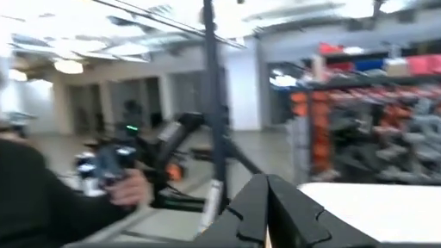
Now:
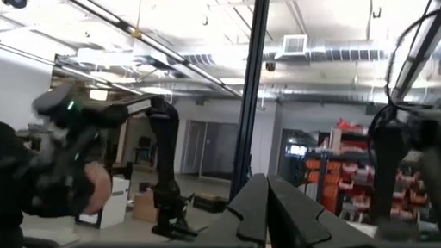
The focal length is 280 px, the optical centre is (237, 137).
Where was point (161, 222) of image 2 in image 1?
[156, 195]
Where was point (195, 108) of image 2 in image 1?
[172, 60]
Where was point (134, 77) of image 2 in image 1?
[102, 42]
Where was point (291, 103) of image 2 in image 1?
[270, 36]
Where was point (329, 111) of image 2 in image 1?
[310, 36]
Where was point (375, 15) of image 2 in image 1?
out of view
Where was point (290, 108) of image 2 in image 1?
[270, 41]
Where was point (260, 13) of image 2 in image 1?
out of view
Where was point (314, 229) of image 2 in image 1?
on the gripper
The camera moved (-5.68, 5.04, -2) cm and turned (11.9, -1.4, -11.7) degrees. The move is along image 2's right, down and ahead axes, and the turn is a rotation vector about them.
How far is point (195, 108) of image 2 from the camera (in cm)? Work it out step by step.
In image 1: (172, 60)
Lens distortion: small
Without the rotation = (172, 60) rotated by (-11.9, 1.4, 11.7) degrees = (192, 110)
Parallax in x = 192 - 195 = -3 px, too small to triangulate
Depth by eye ≈ 516.9 cm
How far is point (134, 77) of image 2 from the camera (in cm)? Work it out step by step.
In image 1: (102, 42)
Lens distortion: small
Without the rotation = (102, 42) rotated by (-11.9, 1.4, 11.7) degrees = (132, 81)
Parallax in y = 81 - 77 = 4 px, too small to triangulate
Depth by eye ≈ 519.2 cm
